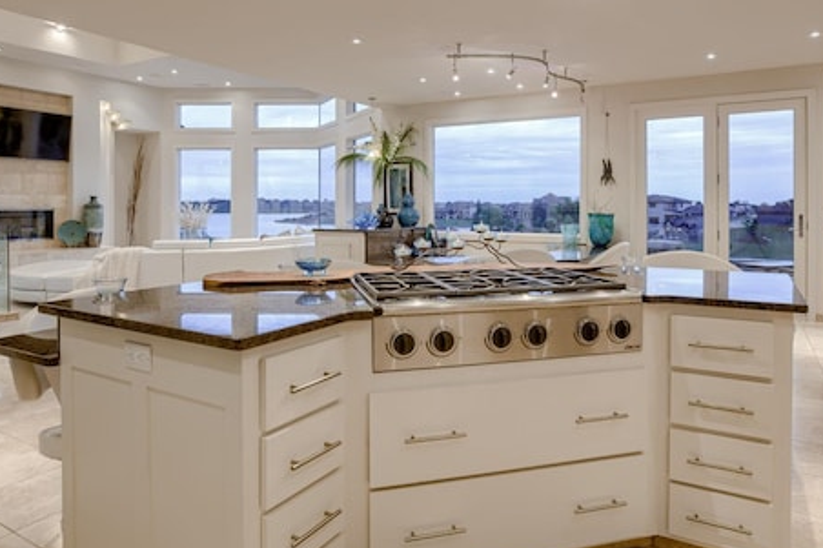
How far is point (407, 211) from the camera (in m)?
6.184
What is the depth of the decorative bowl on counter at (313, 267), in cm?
232.6
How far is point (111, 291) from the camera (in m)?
1.911
